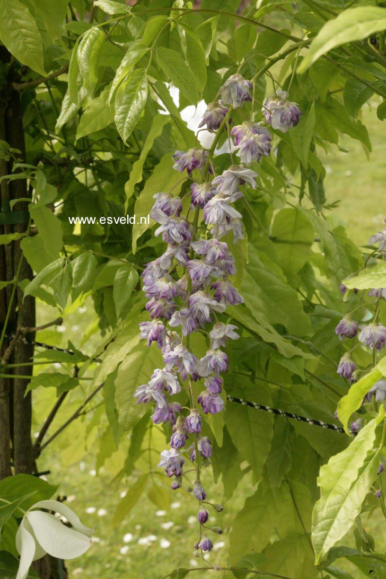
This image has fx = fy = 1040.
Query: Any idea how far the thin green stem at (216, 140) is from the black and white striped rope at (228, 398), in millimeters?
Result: 300 millimeters
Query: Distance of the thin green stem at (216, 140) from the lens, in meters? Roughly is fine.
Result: 0.70 meters
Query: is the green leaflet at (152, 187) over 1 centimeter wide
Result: yes
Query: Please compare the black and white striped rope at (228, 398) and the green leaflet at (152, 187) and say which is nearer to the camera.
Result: the green leaflet
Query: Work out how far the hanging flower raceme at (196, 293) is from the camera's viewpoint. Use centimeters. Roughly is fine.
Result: 69 centimeters
